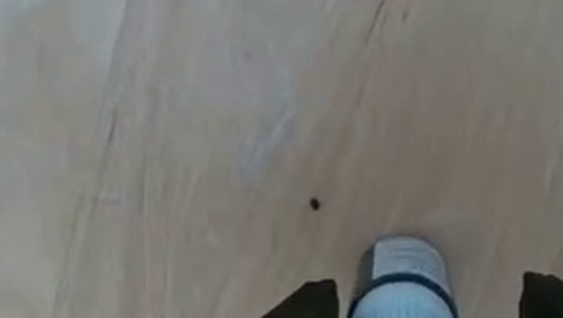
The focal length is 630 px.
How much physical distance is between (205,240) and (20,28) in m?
0.052

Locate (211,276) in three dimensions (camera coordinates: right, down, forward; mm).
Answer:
(-13, 23, 127)

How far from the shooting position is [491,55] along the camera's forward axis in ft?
0.362

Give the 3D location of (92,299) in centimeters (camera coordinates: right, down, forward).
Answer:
(-3.8, 2.8, 13.2)

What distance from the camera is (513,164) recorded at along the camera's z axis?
11.2cm

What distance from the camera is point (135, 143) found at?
0.125 metres

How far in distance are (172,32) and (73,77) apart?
0.021m

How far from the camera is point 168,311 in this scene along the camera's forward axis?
0.129m

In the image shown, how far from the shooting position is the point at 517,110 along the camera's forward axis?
0.363 ft

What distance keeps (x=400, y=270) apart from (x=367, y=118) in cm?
2.9

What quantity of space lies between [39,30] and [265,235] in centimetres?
5.7

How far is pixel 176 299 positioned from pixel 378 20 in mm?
67

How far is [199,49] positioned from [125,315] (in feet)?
0.181

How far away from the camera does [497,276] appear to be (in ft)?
0.380

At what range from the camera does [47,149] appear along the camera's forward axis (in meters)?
0.129

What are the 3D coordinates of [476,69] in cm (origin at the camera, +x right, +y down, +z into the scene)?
(3.5, -1.6, 11.1)

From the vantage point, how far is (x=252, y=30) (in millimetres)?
118

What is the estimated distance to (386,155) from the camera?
0.382 ft
